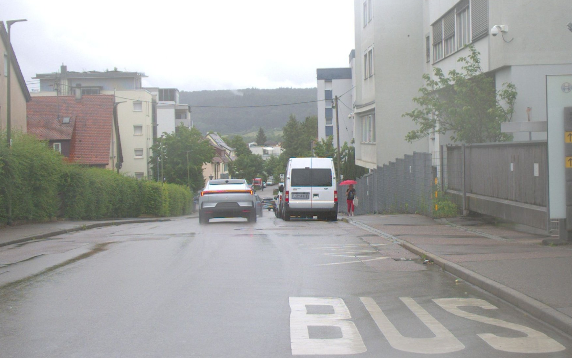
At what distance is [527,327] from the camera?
35.4ft

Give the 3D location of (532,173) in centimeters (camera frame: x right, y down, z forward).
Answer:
(617, -14, 2831)

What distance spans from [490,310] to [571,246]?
908 centimetres

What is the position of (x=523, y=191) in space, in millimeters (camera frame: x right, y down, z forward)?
(6153, 329, 29190)

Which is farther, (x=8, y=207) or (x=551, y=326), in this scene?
(x=8, y=207)

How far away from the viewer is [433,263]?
18676 mm

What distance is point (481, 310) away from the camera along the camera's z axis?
12152 mm

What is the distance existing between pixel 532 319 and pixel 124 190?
149 feet

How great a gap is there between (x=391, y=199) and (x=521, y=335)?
133 feet

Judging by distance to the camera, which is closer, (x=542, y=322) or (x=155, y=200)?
(x=542, y=322)

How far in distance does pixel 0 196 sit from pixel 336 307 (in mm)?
21503

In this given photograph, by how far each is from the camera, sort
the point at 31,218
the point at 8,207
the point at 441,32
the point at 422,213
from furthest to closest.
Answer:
the point at 441,32 > the point at 422,213 > the point at 31,218 > the point at 8,207

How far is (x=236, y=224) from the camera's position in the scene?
37391 mm

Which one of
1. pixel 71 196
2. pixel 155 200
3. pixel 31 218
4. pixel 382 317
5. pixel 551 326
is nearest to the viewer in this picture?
pixel 551 326

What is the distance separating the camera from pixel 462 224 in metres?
33.3

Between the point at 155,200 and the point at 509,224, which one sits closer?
the point at 509,224

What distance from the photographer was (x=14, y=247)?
25.1 m

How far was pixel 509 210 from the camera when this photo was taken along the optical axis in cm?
3486

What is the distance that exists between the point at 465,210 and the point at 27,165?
1371 cm

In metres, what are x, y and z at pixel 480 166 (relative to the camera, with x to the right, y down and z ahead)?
(6.07, -0.39, 35.25)

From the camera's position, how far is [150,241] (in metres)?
25.7

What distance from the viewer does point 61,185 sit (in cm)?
3912

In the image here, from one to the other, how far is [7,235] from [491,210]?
1372cm
